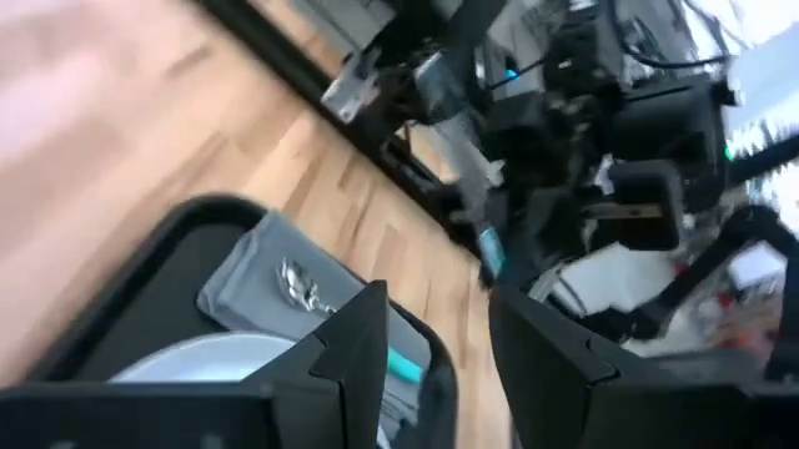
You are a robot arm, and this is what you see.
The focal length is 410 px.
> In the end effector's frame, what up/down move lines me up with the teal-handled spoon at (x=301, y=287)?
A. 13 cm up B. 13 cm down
B
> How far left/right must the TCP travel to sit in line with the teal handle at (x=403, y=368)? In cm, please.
1 cm to the left
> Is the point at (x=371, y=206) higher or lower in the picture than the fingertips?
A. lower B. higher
B
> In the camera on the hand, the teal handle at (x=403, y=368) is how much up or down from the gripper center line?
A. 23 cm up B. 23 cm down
B
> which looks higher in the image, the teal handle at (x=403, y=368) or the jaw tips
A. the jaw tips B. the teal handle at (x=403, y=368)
A
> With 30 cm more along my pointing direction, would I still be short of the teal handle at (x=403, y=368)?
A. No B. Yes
A
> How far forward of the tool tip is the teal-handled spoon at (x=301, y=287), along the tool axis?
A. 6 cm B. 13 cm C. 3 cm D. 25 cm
D
